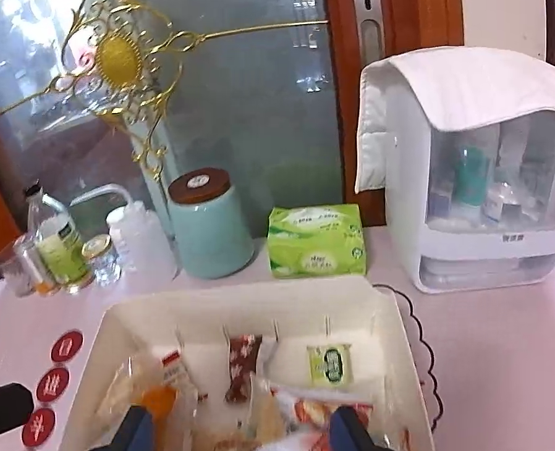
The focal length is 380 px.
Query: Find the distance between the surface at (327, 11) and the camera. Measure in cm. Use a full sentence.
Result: The surface at (327, 11) lies at roughly 45.0 centimetres from the camera.
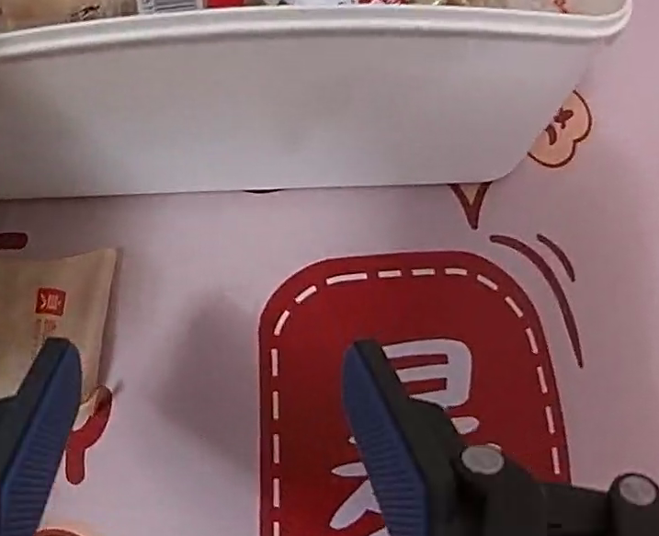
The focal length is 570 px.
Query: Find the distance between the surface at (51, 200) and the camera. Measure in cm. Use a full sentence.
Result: The surface at (51, 200) lies at roughly 18.4 centimetres from the camera.
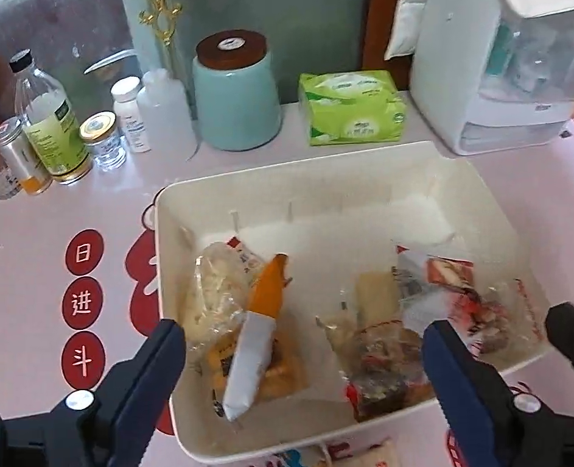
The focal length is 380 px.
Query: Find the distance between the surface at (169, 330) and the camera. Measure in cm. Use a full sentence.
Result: The surface at (169, 330) lies at roughly 10.4 centimetres from the camera.
